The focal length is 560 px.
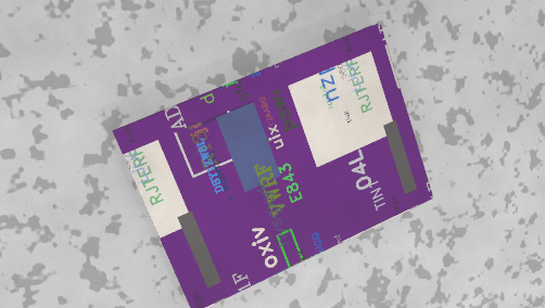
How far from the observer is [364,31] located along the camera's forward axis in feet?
1.130

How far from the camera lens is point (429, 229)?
1.253 ft

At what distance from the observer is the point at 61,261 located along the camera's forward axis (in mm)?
307

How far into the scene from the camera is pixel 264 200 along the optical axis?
0.333 meters

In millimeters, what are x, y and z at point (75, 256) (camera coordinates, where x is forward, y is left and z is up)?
(309, 112, -58)

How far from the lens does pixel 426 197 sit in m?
0.368

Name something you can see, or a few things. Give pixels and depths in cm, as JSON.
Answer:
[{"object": "book", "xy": [277, 165], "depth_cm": 33.4}]

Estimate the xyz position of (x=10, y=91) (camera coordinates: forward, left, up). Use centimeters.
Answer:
(29.3, 13.9, 3.3)

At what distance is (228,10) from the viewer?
12.88 inches

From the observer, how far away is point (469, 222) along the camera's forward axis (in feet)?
1.284

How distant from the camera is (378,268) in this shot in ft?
1.220
